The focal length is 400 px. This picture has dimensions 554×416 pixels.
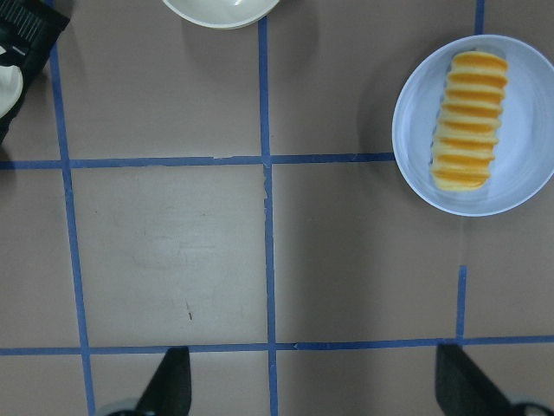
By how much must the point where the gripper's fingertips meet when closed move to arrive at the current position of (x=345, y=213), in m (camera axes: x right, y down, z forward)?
(0.068, -0.051, 0.329)

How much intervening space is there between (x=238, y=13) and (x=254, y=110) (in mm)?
105

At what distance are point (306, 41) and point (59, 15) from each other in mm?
278

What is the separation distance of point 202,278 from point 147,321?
9.3 centimetres

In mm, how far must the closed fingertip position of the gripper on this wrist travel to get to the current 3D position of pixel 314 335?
372

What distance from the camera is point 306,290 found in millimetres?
506

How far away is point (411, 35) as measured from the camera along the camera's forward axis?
455 millimetres

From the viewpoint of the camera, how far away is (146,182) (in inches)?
19.02

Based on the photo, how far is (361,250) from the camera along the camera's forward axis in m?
0.497

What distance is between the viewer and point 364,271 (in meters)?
0.501

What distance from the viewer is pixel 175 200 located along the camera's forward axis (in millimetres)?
487

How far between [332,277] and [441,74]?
10.68 inches

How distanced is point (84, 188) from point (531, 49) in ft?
1.749

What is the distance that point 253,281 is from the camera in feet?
1.653

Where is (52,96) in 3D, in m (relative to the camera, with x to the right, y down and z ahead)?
(-0.267, -0.129, 0.466)

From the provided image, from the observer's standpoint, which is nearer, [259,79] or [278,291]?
[259,79]

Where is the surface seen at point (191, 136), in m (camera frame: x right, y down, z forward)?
(-0.105, -0.084, 0.474)

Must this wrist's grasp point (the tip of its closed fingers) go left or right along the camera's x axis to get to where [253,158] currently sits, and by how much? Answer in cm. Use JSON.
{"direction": "left", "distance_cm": 4.5}

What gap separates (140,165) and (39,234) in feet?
0.510

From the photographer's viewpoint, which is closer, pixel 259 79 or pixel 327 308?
pixel 259 79

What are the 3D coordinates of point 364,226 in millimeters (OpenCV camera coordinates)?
(103, 24, 492)

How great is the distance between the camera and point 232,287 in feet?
1.658

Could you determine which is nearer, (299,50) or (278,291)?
(299,50)

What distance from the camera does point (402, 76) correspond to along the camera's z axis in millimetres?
463

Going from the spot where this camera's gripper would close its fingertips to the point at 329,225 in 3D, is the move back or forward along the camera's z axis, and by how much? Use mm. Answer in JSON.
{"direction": "forward", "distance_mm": 331}
